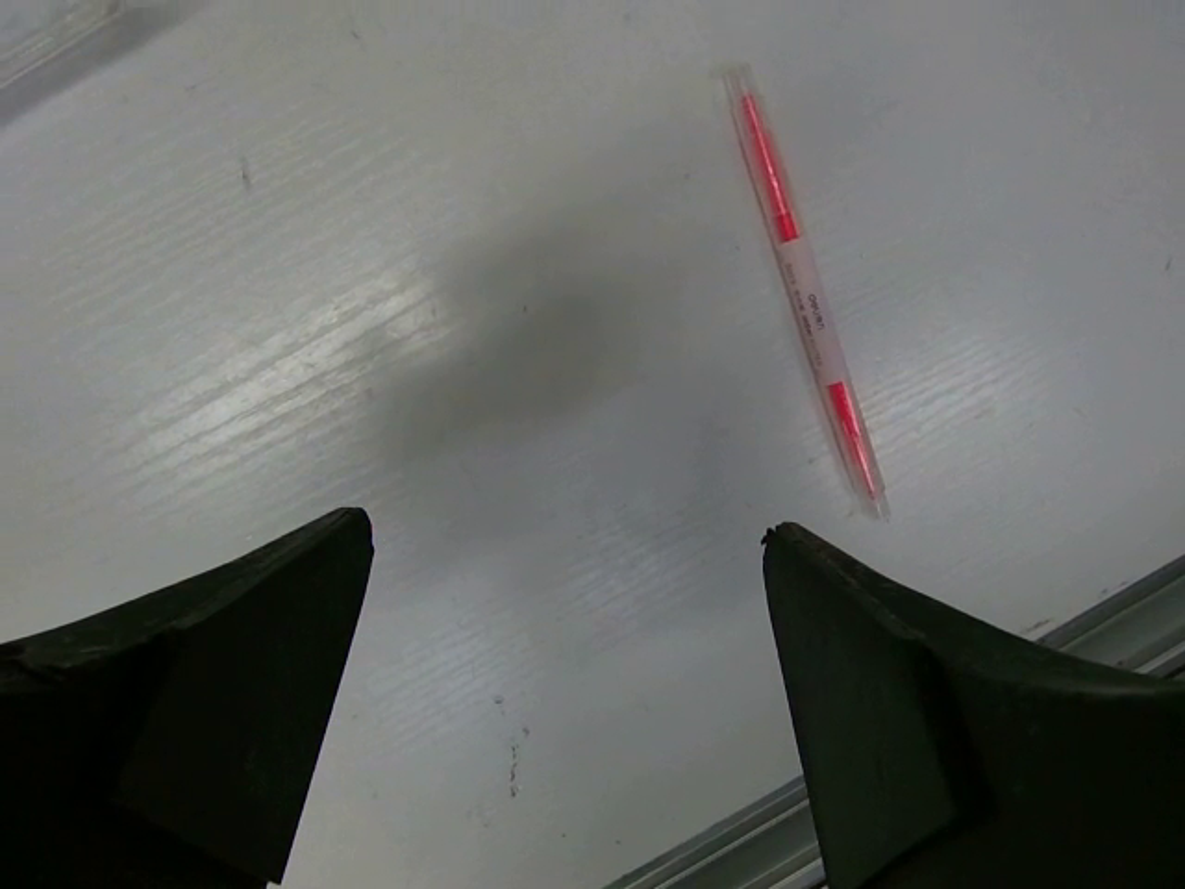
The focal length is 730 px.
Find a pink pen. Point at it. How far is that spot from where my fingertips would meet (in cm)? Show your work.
Where the fingertips would meet: at (562, 532), depth ~ 14.9 cm
Pink pen: at (797, 260), depth ~ 23.2 cm
Forward = object depth - fingertip depth = 23.2 - 14.9 = 8.3 cm
Right of the fingertips ~ 7.2 cm
Down from the fingertips ~ -7.8 cm
Total distance = sqrt(forward**2 + right**2 + down**2) = sqrt(8.3**2 + 7.2**2 + (-7.8)**2) = 13.5 cm
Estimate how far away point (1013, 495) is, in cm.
26.3
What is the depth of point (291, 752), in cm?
11.5
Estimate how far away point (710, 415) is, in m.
0.239
